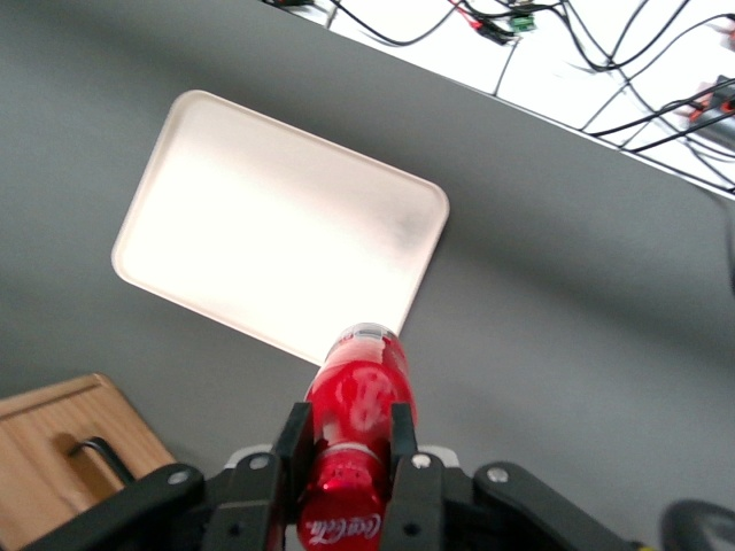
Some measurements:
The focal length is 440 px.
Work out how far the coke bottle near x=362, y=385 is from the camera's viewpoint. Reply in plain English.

The camera is 16 cm from the coke bottle near x=362, y=385.

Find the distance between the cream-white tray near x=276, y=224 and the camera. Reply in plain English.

57 cm or so.

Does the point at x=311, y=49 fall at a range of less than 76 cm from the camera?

Yes.

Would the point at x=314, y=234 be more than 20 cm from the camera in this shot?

Yes.

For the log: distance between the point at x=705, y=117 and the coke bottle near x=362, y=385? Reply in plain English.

Straight line: 62 cm.

